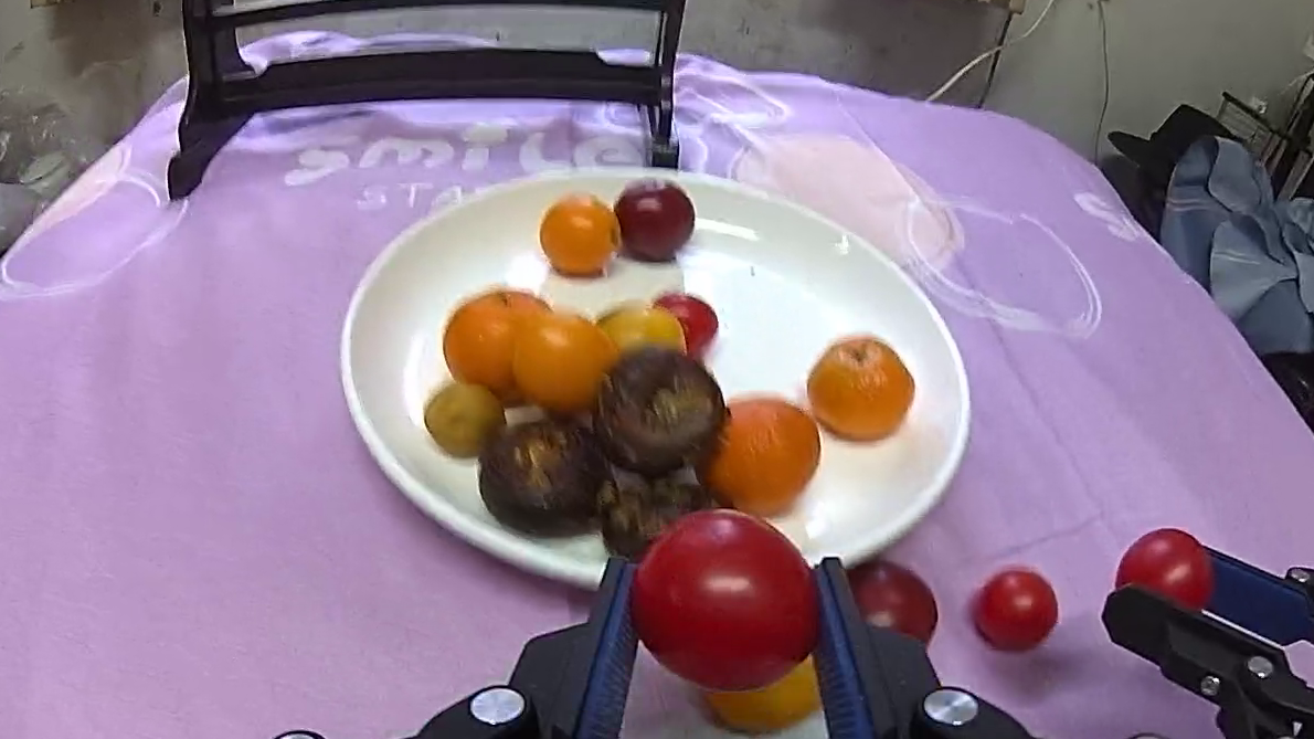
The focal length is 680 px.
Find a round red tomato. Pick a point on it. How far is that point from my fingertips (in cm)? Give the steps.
Where the fingertips would meet: at (719, 589), depth ≈ 13.1 cm
Round red tomato: at (727, 600), depth ≈ 10.4 cm
Forward = object depth - fingertip depth = 10.4 - 13.1 = -2.7 cm
Right of the fingertips ≈ 0.1 cm
Down from the fingertips ≈ -0.5 cm
Straight-line distance = sqrt(forward^2 + right^2 + down^2) = sqrt((-2.7)^2 + 0.1^2 + (-0.5)^2) = 2.7 cm
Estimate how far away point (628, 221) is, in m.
0.33
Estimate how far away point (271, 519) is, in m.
0.20
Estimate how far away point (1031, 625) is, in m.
0.22
